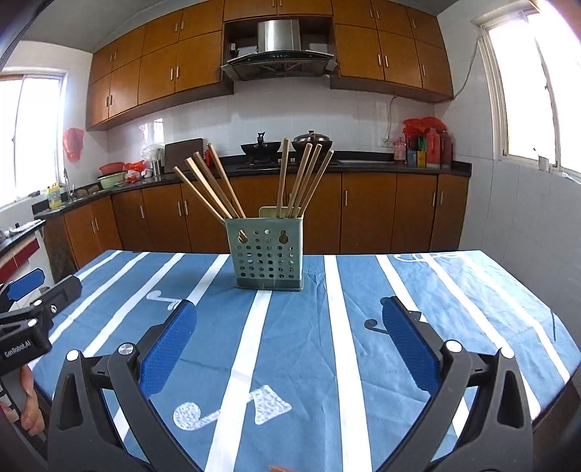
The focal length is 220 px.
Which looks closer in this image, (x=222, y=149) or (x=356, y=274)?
(x=356, y=274)

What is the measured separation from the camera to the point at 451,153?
5.016 feet

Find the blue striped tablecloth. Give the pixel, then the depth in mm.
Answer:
(327, 363), 250 mm

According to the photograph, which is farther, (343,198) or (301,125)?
(301,125)

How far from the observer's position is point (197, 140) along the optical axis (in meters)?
1.817

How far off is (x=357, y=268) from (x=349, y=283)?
64mm

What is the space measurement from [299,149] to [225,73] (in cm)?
90.0

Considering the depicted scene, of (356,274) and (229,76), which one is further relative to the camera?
(229,76)

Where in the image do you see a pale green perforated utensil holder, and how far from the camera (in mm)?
(267, 254), 385 mm

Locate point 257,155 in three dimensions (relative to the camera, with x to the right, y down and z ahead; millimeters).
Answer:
(-251, -603, 1601)

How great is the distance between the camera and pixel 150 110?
5.380ft

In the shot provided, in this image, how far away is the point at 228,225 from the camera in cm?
36.7

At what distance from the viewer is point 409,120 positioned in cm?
171.2

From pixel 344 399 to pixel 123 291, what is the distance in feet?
1.553

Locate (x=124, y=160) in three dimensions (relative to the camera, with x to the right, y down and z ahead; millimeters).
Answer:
(-1856, -841, 1897)

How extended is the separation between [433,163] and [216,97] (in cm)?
203.3

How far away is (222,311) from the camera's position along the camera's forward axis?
13.85 inches

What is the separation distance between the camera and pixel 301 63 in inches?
53.45

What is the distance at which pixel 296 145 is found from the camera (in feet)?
5.237
